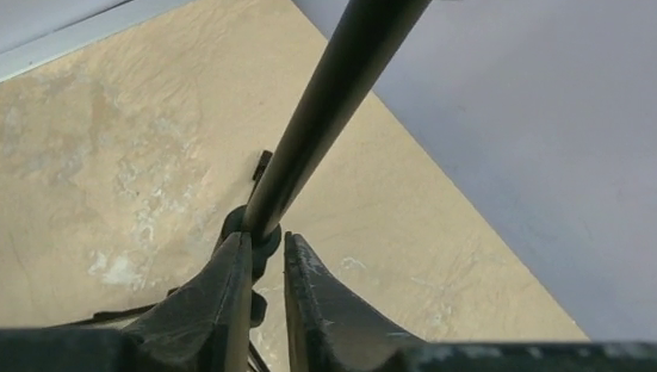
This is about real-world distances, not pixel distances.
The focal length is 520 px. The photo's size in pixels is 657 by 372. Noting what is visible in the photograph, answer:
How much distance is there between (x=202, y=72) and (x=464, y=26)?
18.5cm

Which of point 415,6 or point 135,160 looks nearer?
point 415,6

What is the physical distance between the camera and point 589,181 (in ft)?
1.180

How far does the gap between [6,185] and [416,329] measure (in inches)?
10.63

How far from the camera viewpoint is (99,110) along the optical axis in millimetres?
329

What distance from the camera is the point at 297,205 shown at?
34.8 centimetres

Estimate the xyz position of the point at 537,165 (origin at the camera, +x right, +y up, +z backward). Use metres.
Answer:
(0.145, 0.015, -0.380)

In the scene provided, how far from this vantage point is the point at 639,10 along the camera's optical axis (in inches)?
11.39

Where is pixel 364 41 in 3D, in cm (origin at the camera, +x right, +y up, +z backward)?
(0.5, 2.2, -7.8)

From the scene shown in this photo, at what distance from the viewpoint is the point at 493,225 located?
0.415m

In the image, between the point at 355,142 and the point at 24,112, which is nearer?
the point at 24,112

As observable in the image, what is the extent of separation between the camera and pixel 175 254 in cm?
30.8

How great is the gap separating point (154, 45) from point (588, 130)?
0.296 meters

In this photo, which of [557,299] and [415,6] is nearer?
[415,6]

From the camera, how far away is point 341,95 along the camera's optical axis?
9.1 cm

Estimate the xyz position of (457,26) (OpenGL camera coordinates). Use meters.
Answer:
(0.087, 0.109, -0.366)

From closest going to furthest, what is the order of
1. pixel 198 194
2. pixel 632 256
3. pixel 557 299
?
pixel 198 194 → pixel 632 256 → pixel 557 299

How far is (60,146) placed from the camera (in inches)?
12.23

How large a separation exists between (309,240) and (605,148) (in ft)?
0.634

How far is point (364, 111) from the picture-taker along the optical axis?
15.74 inches

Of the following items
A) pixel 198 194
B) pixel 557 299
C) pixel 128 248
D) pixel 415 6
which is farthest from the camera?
pixel 557 299

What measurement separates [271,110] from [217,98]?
0.039m

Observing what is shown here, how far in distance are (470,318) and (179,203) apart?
0.677ft
